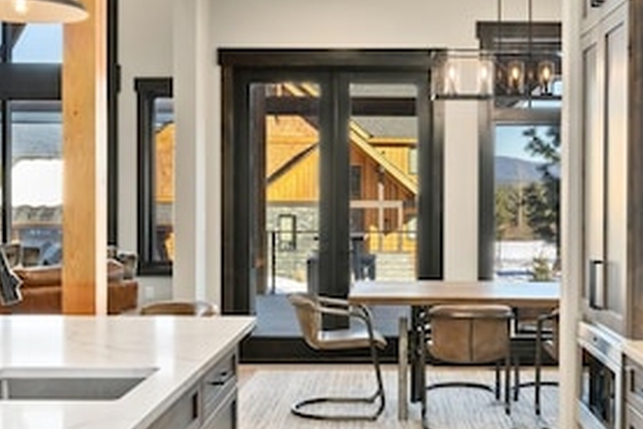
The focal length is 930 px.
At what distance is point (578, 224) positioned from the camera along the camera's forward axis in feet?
11.5

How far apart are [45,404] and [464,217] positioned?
580cm

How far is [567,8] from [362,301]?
2.39 metres

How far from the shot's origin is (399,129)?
25.4 feet

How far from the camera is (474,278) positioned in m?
7.49

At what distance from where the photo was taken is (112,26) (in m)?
9.64

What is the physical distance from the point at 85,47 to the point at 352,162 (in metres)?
3.35

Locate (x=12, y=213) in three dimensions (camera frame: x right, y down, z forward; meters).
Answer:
(-3.14, -0.01, 9.94)

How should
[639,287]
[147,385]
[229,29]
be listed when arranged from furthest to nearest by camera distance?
[229,29], [639,287], [147,385]

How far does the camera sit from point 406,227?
774 cm

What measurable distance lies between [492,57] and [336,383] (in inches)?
104

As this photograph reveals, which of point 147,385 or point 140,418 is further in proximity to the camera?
point 147,385

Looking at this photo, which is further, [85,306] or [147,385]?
[85,306]

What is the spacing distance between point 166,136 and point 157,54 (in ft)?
2.76

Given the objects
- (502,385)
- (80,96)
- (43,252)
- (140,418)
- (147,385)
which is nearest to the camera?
(140,418)

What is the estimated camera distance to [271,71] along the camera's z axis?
25.6 feet

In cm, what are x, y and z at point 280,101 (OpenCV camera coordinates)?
(-32, -94, 782)

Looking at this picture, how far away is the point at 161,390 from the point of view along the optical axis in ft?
7.19

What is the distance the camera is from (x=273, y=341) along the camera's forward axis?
25.4 ft

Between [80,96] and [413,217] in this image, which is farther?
[413,217]

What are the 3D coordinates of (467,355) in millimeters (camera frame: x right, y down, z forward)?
(823, 794, 5163)

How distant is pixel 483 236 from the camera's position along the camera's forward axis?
295 inches

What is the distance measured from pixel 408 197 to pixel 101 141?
3.50m
